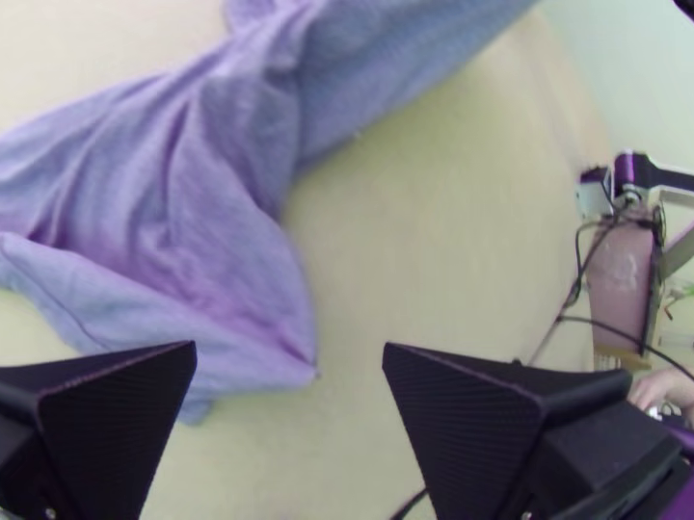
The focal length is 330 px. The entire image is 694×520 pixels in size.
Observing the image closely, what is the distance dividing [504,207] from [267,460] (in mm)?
352

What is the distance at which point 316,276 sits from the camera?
0.252 meters

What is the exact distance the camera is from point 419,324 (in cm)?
29.7

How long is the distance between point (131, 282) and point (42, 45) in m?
0.234

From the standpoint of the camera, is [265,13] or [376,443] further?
[376,443]

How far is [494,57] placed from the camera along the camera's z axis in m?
0.359

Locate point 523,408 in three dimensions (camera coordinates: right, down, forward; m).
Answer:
(0.032, 0.025, 0.048)

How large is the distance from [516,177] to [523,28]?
0.321 meters

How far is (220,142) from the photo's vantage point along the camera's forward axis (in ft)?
0.640

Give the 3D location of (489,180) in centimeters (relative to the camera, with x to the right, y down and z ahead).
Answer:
(15.9, -8.6, 33.7)

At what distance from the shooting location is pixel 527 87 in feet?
1.282

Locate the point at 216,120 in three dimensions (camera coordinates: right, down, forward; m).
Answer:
(-0.082, -0.093, 0.192)

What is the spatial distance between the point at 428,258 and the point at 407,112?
0.137 metres

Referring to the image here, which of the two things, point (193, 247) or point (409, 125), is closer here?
point (193, 247)

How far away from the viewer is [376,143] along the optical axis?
274mm

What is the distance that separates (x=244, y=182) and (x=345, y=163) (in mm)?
91

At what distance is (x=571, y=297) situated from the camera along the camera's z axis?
43.7 centimetres

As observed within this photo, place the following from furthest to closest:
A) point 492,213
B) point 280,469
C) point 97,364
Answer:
point 492,213
point 280,469
point 97,364

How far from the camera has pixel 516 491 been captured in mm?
46

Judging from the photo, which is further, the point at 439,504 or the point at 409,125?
the point at 409,125

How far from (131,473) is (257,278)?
0.484 feet

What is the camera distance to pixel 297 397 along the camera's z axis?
24.8 cm

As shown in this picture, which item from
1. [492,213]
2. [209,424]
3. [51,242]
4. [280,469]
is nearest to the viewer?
[51,242]
